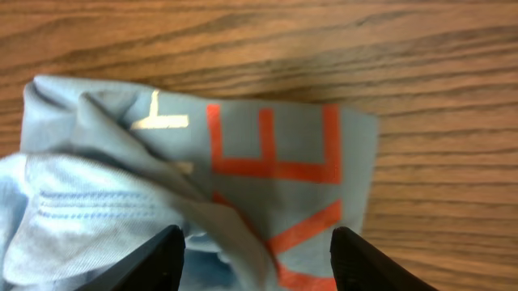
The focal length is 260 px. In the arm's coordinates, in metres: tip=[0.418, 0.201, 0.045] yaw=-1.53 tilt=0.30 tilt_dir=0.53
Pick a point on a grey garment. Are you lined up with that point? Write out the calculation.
Grey garment: pixel (119, 177)
Going straight down, the gripper lands at: (267, 203)
Error right in the picture ≈ -0.061 m
Error up in the picture ≈ 0.018 m
Picture right, in the arm's axes = (cos(yaw), sin(yaw)) = (cos(-1.53), sin(-1.53)) = (0.041, -0.999)
Picture up, in the arm's axes = (-sin(yaw), cos(yaw)) = (0.999, 0.041)
Move = error right × picture right + error up × picture up = -0.061 × (0.041, -0.999) + 0.018 × (0.999, 0.041) = (0.015, 0.062) m
Goal = tip + move = (0.418, 0.201) + (0.015, 0.062) = (0.433, 0.263) m
Distance to move = √(0.015² + 0.062²) = 0.064 m
Lined up (within 0.02 m)? 0.064 ≥ 0.02, so no
